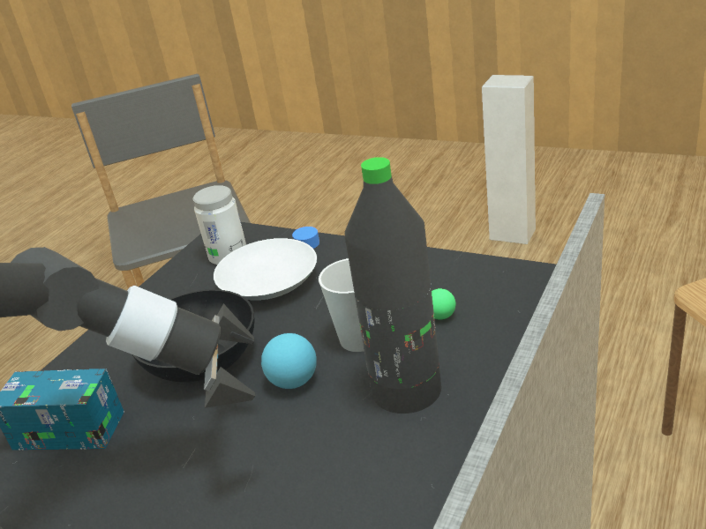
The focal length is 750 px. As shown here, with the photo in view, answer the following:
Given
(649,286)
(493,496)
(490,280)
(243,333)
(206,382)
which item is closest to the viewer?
(493,496)

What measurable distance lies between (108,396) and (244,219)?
59.49 inches

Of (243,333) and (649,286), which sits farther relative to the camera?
(649,286)

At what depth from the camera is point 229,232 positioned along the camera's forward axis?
1221 mm

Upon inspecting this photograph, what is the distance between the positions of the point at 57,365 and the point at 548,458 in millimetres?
693

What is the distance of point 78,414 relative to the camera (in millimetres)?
896

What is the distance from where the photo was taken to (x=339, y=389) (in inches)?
37.66

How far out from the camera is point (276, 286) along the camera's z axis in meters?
1.171

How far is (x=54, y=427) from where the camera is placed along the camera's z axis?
91.3 centimetres

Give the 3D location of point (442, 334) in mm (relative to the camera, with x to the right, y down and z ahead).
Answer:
(122, 95, 1020)

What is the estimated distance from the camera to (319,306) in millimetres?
1117

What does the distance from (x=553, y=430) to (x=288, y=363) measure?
0.342m

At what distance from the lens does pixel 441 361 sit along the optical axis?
0.973 metres

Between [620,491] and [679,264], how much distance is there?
1.069m

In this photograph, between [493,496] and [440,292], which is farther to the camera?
[440,292]

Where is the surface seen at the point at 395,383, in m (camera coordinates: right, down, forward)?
(0.050, 0.140, 0.879)

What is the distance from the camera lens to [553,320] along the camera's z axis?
0.844 meters

